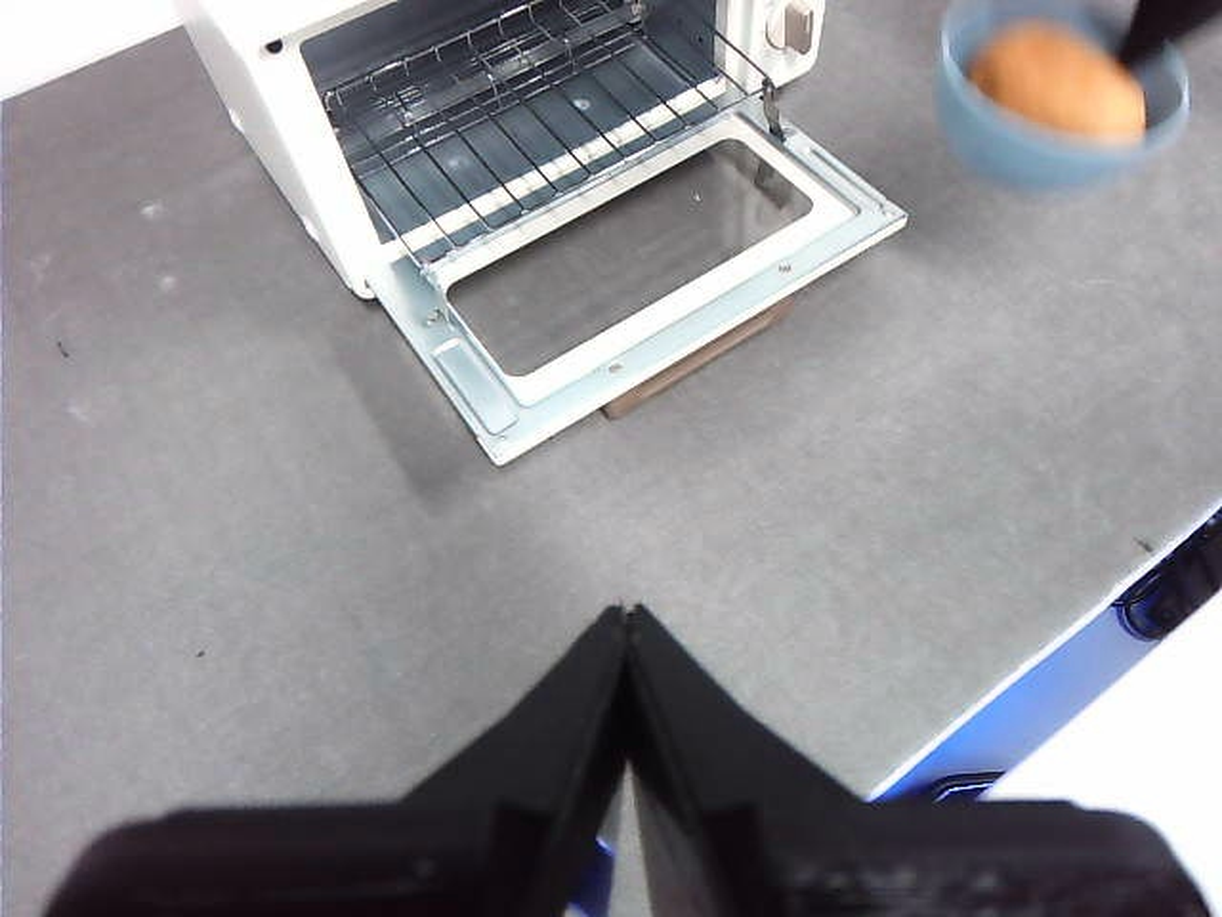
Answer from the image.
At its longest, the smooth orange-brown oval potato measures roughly 0.080 meters.
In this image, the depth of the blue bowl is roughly 0.411 meters.
